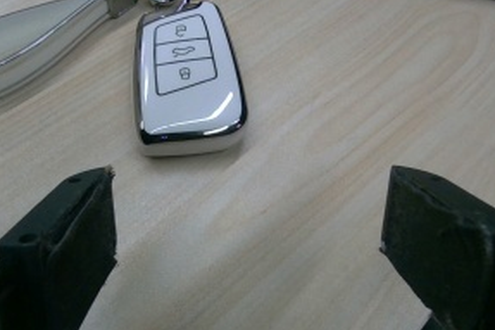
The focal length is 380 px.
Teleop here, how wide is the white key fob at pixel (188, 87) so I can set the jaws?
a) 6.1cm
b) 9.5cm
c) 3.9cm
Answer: c
